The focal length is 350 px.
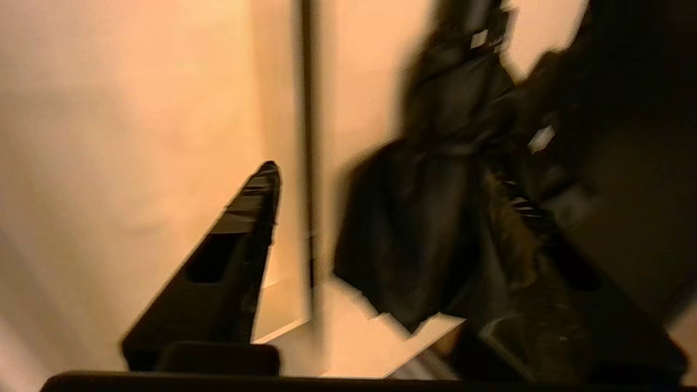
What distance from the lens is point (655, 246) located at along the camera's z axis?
441 mm

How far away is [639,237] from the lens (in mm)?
450

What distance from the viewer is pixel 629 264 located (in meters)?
0.471
